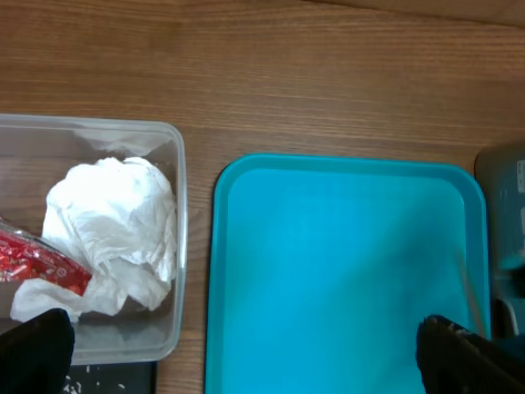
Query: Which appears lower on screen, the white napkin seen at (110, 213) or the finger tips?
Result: The finger tips.
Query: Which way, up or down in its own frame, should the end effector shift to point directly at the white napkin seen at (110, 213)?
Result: down
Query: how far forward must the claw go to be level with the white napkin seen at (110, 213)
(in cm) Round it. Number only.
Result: 24
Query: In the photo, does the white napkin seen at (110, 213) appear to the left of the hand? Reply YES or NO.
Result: YES.
